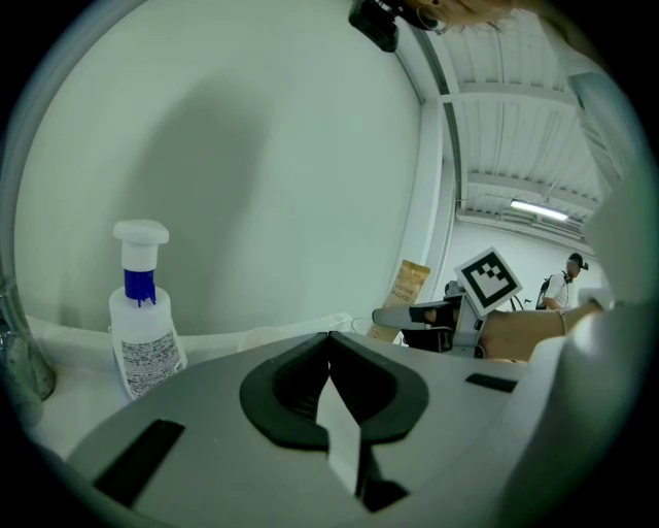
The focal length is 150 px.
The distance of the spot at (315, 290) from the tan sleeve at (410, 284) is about 13 in.
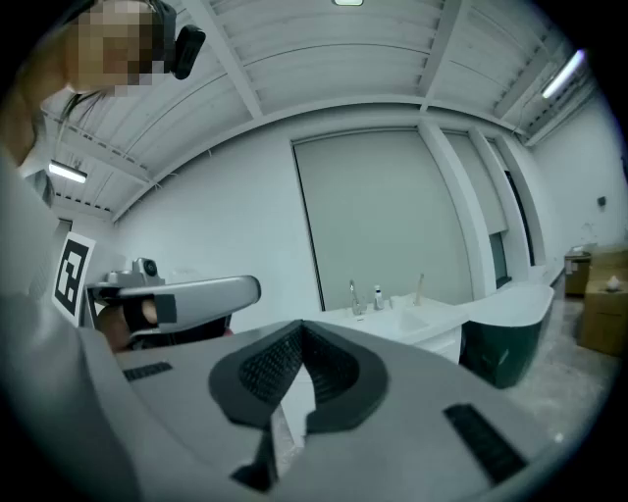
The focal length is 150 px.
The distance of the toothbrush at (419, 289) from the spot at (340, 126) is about 65 in.
